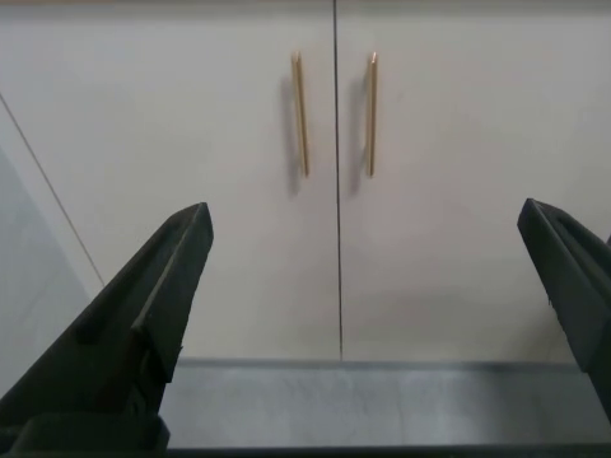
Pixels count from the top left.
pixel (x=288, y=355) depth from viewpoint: 80.5 cm
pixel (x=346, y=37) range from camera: 42.6 cm
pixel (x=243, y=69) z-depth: 45.6 cm
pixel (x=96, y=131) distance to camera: 52.0 cm
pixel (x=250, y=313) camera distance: 72.8 cm
